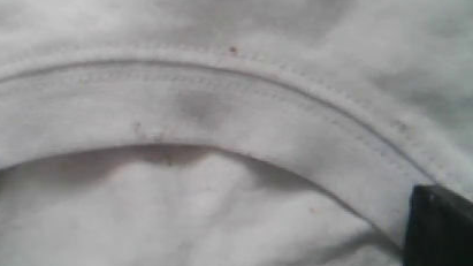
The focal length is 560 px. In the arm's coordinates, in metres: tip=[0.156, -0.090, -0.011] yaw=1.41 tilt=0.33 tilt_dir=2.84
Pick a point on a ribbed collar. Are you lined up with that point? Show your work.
Ribbed collar: pixel (157, 101)
Going straight down, the gripper lands at: (184, 232)
Gap right in the picture ≈ -0.005 m
Gap up in the picture ≈ 0.027 m
Picture right, in the arm's axes = (cos(yaw), sin(yaw)) = (cos(1.41), sin(1.41)) = (0.160, 0.987)
Picture up, in the arm's axes = (-sin(yaw), cos(yaw)) = (-0.987, 0.160)
Move = gap right * picture right + gap up * picture up = -0.005 * (0.160, 0.987) + 0.027 * (-0.987, 0.160) = (-0.027, -0.001) m
New position = tip + move = (0.156, -0.090) + (-0.027, -0.001) = (0.129, -0.091) m
Length of the move = sqrt((-0.027)^2 + (-0.001)^2) = 0.027 m
Lined up (within 0.02 m)? 0.027 >= 0.02, so no
